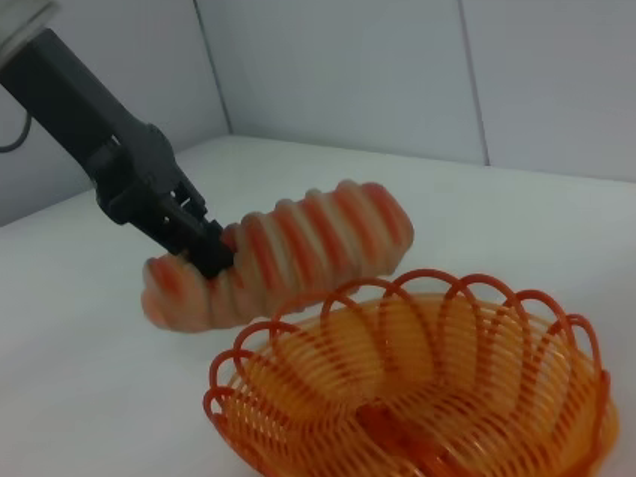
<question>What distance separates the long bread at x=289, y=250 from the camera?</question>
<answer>46.8cm.</answer>
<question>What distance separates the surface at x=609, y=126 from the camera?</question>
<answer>60.1cm.</answer>
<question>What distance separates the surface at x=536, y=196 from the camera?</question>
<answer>62.7cm.</answer>
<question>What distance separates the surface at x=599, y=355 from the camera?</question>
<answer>41.1cm.</answer>
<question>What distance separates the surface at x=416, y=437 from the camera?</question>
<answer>38.9cm.</answer>
